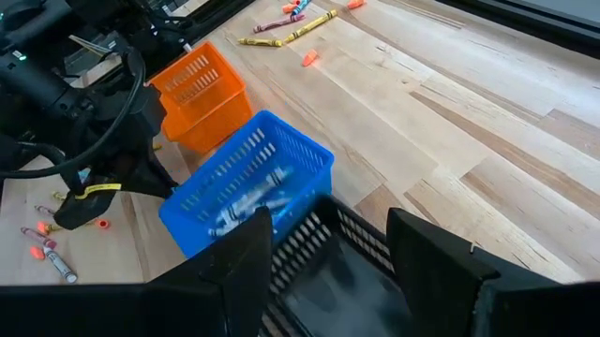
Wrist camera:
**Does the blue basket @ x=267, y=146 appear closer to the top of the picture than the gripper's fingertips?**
Yes.

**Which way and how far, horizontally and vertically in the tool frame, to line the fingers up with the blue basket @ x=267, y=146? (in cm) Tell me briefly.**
Go 5.4 cm left and 4.1 cm down.

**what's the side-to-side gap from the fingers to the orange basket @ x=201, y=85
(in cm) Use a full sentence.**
The left-right offset of the orange basket @ x=201, y=85 with respect to the end effector is 17.6 cm left.

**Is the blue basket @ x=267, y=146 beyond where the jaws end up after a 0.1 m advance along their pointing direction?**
yes

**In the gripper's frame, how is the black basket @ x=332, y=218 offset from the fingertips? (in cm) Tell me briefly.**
It's 1.4 cm right, 8.7 cm down and 15.2 cm forward.

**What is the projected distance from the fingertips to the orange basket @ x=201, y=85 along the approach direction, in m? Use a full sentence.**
To be level with the orange basket @ x=201, y=85, the gripper must still advance 0.396 m.

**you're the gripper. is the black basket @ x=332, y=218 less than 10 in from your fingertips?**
yes

